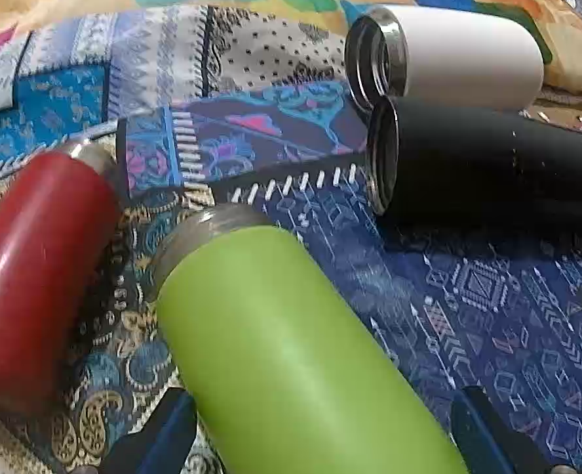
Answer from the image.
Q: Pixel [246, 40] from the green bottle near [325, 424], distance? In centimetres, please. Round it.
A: 47 centimetres
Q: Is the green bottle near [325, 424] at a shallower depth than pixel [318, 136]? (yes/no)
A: yes
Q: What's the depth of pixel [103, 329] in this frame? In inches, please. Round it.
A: 7 inches
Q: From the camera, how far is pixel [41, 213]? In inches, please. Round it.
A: 6 inches
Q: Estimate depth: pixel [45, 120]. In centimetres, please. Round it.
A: 38 centimetres
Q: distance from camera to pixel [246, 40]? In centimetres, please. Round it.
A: 45 centimetres
